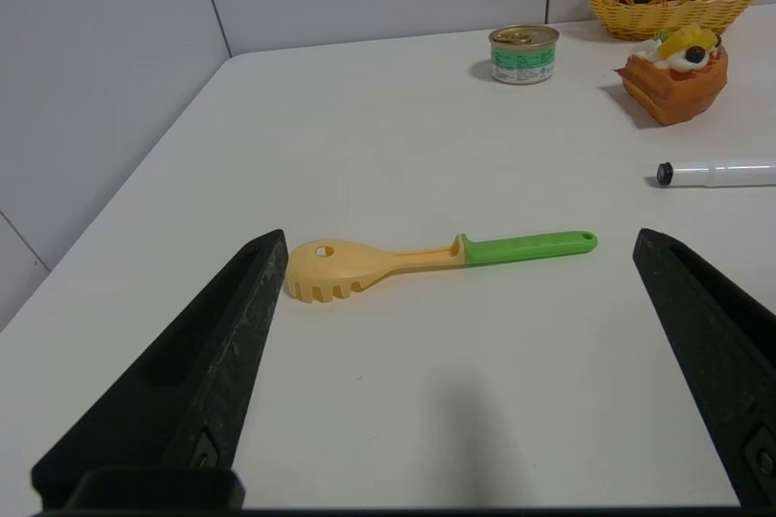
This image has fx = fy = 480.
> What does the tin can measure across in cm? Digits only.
5.9
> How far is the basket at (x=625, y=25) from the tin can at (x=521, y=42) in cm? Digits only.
14.6
